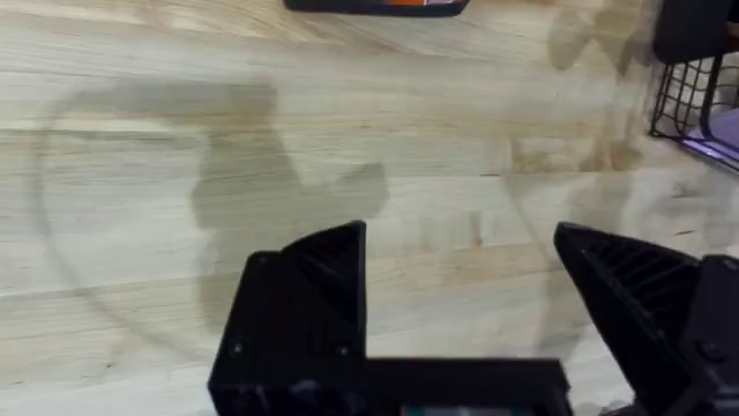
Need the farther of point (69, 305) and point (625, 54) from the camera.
I think point (625, 54).
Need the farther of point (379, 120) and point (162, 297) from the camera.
I think point (379, 120).
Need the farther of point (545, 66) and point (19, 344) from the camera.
I think point (545, 66).
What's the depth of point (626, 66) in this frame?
59 cm.
